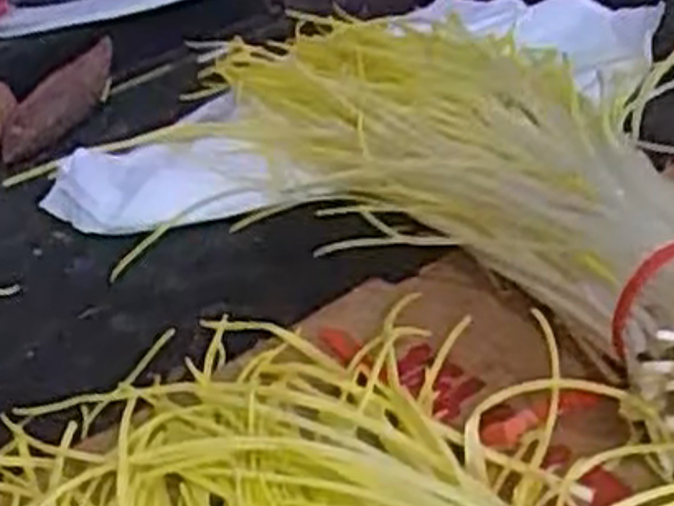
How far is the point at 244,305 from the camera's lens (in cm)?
66.5

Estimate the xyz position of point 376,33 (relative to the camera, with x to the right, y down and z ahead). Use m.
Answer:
(0.028, -0.158, 0.835)

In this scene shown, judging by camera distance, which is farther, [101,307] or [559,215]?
[101,307]

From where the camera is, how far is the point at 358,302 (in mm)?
656

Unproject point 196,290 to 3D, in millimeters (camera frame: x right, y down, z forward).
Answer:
(-87, 23, 702)

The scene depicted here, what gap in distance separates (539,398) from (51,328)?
326 mm

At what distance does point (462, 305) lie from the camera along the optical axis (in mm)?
630

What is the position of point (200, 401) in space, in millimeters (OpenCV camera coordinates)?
(-68, 74, 566)

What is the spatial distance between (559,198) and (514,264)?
4.1 cm

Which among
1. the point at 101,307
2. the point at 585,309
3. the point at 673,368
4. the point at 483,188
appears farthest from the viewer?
the point at 101,307

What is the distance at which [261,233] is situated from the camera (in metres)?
0.737

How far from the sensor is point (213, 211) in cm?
74.8

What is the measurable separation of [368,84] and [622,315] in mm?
290

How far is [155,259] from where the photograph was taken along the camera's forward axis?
74.5 centimetres

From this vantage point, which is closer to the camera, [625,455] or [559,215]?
[625,455]

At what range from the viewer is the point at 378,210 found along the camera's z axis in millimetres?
680

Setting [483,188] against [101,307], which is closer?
[483,188]

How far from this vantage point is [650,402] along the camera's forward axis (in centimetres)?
48.9

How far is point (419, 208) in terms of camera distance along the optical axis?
658 millimetres

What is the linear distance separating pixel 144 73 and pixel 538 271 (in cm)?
44.2

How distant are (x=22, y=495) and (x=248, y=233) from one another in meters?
0.256

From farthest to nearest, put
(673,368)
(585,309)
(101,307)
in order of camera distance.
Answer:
(101,307)
(585,309)
(673,368)

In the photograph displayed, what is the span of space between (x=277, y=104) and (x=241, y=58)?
0.244ft
